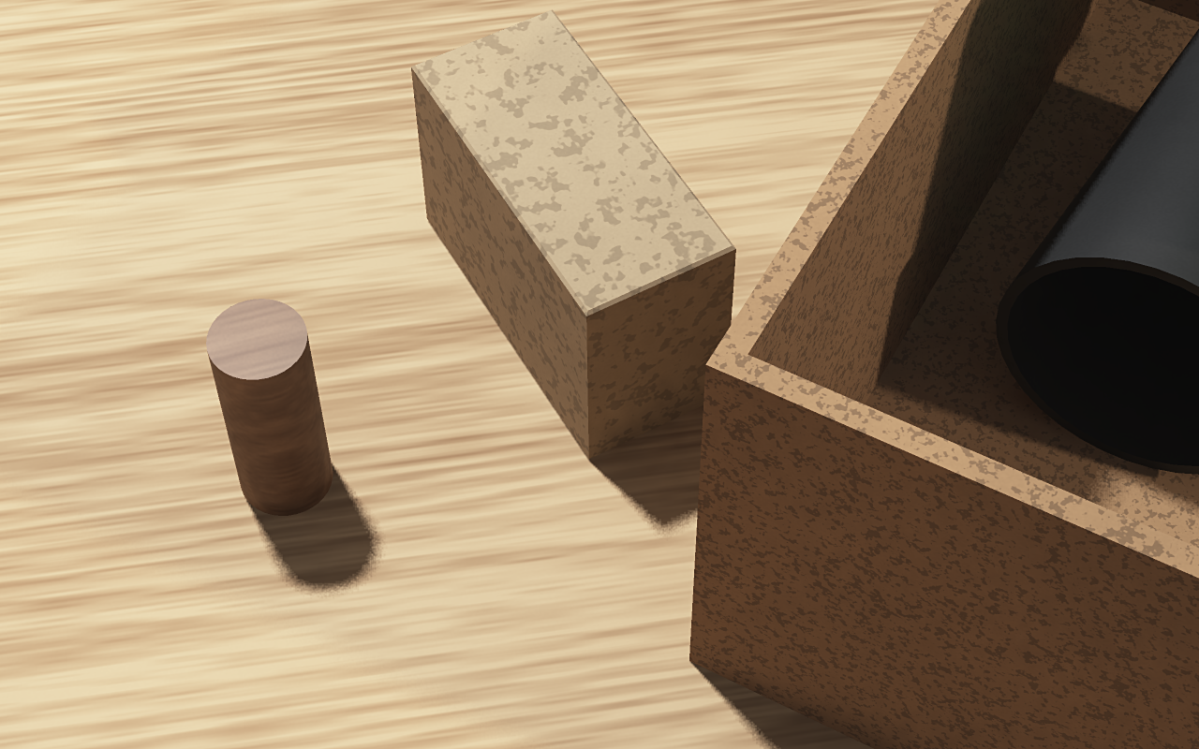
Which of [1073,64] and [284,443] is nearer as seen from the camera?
[284,443]

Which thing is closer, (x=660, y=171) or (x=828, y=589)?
(x=828, y=589)

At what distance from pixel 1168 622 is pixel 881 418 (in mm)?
66

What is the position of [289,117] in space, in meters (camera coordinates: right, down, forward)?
(-0.087, -0.073, 0.639)

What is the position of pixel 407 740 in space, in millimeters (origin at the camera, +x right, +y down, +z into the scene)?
(-44, 85, 526)

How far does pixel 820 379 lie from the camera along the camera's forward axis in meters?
0.51

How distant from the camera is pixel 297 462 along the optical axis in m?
0.55

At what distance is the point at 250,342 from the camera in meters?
0.52

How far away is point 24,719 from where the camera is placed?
53.0 centimetres

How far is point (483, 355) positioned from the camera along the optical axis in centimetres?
59.1

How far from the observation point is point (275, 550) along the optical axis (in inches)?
21.90

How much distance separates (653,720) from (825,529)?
3.48 inches

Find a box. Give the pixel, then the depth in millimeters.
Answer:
(572, 229), 536 millimeters

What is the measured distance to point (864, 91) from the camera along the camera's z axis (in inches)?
25.35

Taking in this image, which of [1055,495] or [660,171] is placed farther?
[660,171]

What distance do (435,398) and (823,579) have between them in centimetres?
14.2

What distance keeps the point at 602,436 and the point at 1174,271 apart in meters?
0.15

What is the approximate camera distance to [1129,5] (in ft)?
2.16
